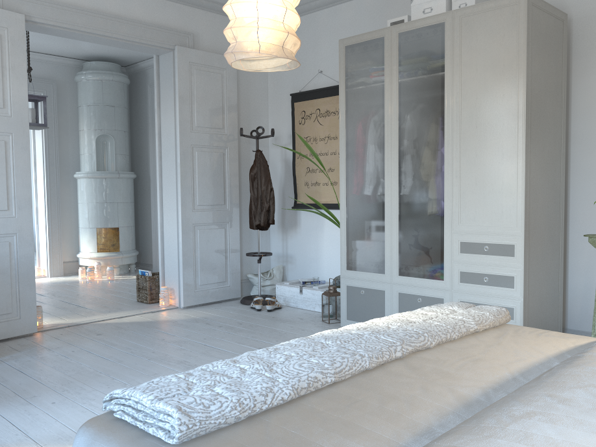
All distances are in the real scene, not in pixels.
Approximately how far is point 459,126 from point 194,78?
104 inches

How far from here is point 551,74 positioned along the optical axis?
3568 millimetres

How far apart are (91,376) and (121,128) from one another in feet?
15.8

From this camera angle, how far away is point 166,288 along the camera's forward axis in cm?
531

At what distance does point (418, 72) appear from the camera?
21.9 feet

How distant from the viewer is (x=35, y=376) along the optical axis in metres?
3.33

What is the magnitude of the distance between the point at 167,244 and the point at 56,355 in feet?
5.81

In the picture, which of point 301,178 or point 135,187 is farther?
point 135,187

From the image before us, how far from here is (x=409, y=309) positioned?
3.95 m

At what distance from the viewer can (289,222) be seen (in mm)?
5839

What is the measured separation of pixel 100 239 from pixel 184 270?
2.61 m

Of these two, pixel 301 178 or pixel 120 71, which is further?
pixel 120 71

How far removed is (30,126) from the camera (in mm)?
5628

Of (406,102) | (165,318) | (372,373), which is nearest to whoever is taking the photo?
(372,373)

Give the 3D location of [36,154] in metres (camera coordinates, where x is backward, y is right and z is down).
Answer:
(-7.49, -3.36, -0.88)

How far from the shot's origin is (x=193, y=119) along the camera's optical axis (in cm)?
525

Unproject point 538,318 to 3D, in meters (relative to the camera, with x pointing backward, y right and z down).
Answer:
(-3.54, 1.50, 0.59)

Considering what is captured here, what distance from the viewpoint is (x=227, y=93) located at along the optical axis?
551 centimetres

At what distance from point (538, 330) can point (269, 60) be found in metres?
1.64

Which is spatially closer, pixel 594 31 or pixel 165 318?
pixel 594 31

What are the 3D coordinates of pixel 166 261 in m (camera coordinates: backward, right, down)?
(-5.41, -1.23, 0.35)

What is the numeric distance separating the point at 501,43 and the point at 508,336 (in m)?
2.14

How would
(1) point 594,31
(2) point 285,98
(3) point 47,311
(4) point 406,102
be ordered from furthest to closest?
(4) point 406,102 → (2) point 285,98 → (3) point 47,311 → (1) point 594,31
